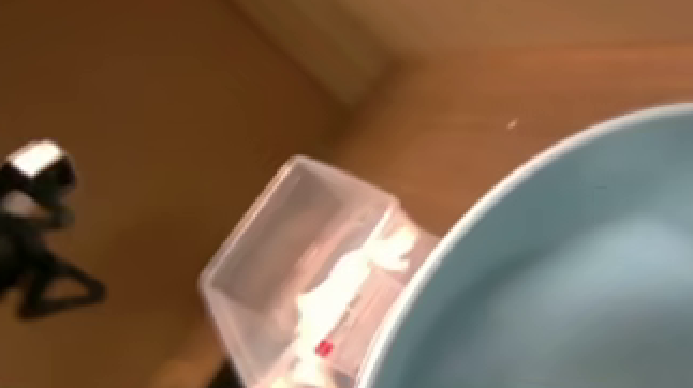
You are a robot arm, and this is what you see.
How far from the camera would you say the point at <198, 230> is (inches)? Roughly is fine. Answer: 42in
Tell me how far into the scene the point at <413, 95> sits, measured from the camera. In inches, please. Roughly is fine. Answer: 37in
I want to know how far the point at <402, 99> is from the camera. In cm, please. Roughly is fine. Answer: 95cm
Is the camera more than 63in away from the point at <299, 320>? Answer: Nope
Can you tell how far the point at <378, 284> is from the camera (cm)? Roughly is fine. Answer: 51cm
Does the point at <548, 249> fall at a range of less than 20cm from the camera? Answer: Yep
